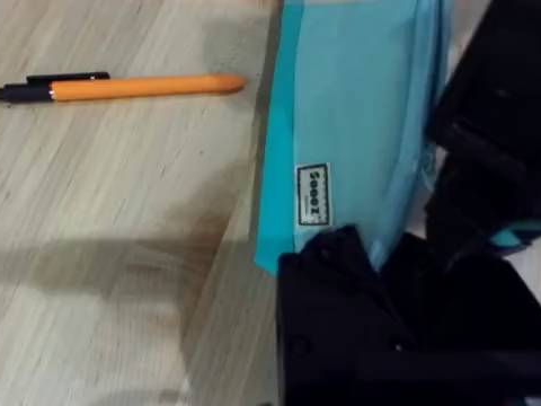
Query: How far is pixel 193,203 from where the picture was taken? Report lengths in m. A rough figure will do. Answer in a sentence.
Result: Seen from the camera, pixel 193,203 lies at a depth of 0.25 metres.
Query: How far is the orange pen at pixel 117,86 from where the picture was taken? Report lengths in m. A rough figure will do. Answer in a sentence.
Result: Seen from the camera, the orange pen at pixel 117,86 lies at a depth of 0.24 metres.
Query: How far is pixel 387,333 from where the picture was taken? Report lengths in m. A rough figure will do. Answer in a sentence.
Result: Seen from the camera, pixel 387,333 lies at a depth of 0.13 metres.
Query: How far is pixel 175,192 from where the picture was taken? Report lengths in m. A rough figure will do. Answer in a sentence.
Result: Seen from the camera, pixel 175,192 lies at a depth of 0.24 metres.
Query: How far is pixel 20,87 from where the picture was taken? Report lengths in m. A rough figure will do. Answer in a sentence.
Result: Seen from the camera, pixel 20,87 lies at a depth of 0.23 metres.
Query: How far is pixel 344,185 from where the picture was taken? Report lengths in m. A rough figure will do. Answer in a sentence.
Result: Seen from the camera, pixel 344,185 lies at a depth of 0.19 metres.
